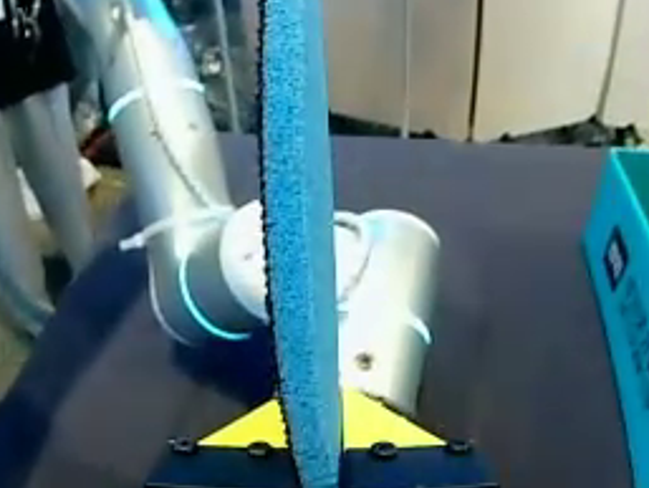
**Looking at this photo, what's the depth of pixel [364, 415], in inches? A rough figure will do. Digits only.**
4

**Can you measure pixel [571, 289] to pixel [102, 469], in inches? A rough figure will do. Digits only.**
21

**In this image, which is closer: pixel [104, 145] or pixel [571, 289]?**
pixel [571, 289]

**Could you estimate how far pixel [430, 458] is from the camera, in inches? A rough figure will do. Digits only.**
3

**How far into the scene is pixel [102, 469], counting from the camera, in inches? A rough figure will do. Digits only.**
18

